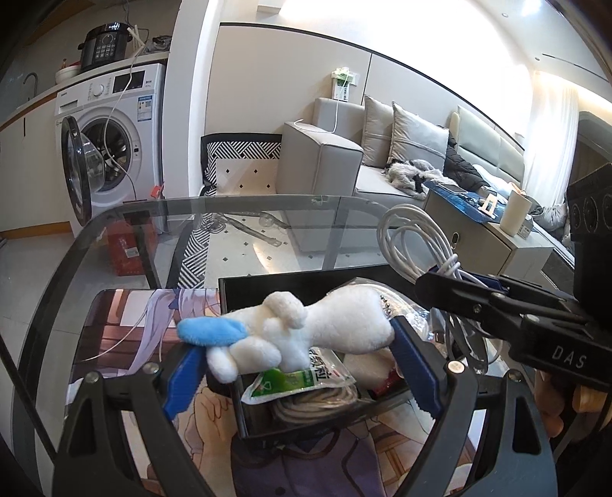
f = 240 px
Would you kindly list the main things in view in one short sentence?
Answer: In view are a gripper, a plush toy, a black box, white cables, a glass table, a washing machine and a sofa with cushions.
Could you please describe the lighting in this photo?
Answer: Bright indoor lighting
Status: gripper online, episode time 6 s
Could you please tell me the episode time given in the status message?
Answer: 6 s
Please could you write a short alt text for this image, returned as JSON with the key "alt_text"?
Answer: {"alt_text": "A gripper holding a soft toy above an open box on a glass table in a living space"}
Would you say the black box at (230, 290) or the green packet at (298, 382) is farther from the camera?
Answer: The black box
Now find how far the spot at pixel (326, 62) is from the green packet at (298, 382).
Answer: Approximately 169.9 centimetres
